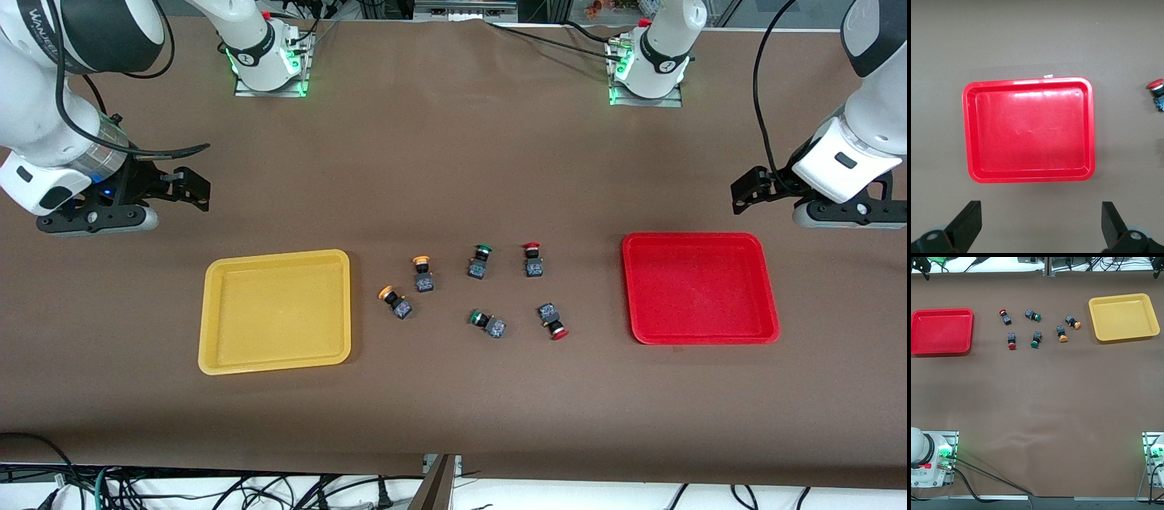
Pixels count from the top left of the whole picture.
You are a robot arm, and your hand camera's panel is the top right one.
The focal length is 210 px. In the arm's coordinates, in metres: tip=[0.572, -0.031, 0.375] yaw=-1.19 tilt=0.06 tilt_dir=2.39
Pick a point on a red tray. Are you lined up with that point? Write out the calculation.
Red tray: at (1029, 128)
Going straight down, the gripper lands at: (1059, 136)
Offset right in the image ≈ -0.078 m
Offset up in the image ≈ 0.020 m
Image right, in the arm's axes = (cos(yaw), sin(yaw)) = (cos(-1.19), sin(-1.19)) = (0.372, -0.928)
Image up, in the arm's axes = (-sin(yaw), cos(yaw)) = (0.928, 0.372)
Move = offset right × image right + offset up × image up = -0.078 × (0.372, -0.928) + 0.020 × (0.928, 0.372) = (-0.010, 0.080) m
Target = tip + move = (0.572, -0.031) + (-0.010, 0.080) = (0.562, 0.049) m
Distance to move = √((-0.010)² + 0.080²) = 0.081 m
Lined up (within 0.02 m)? 0.081 ≥ 0.02, so no
